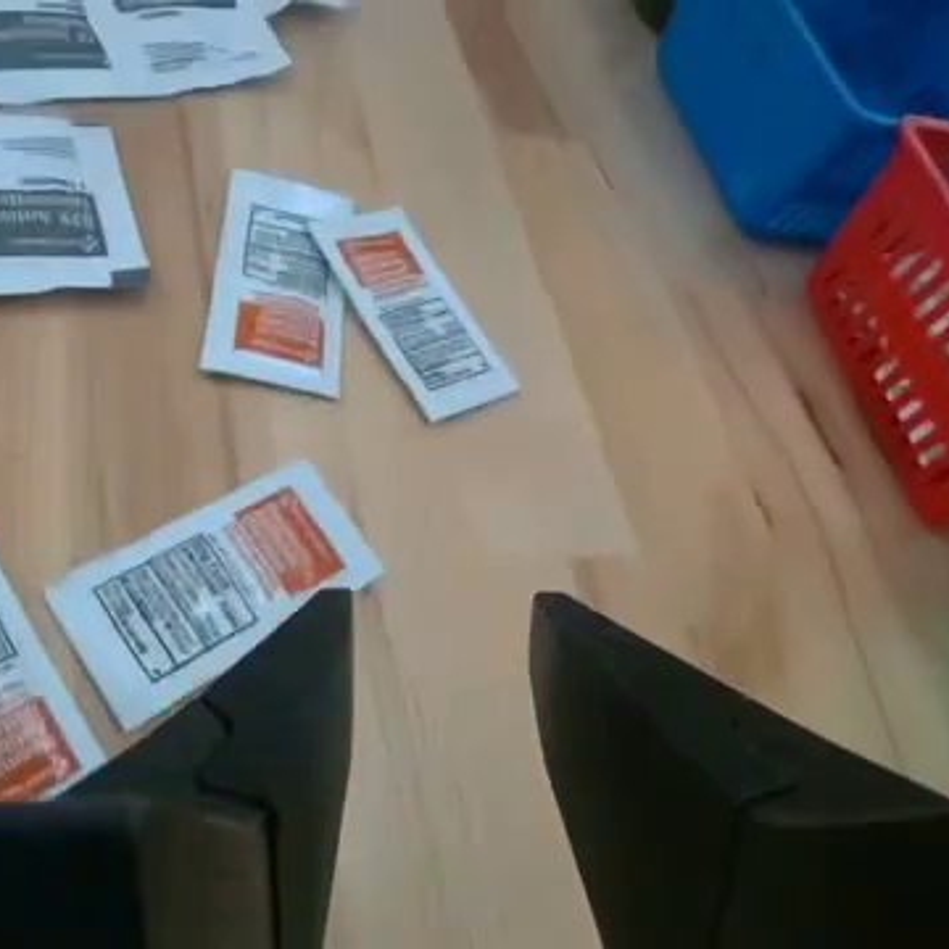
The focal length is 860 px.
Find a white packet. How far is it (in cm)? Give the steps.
Location: (177, 602)
Opposite edges: (85, 661), (341, 508)
Span in pixels = √((341 - 85)² + (661 - 508)²) = 298 px
Physical span ≈ 6.1 cm
Depth = focal length × physical span / span in pixels = 860 × 6.1 / 298 = 17.6 cm
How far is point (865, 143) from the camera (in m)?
0.243
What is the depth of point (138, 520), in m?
0.172
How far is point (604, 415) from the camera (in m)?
0.228
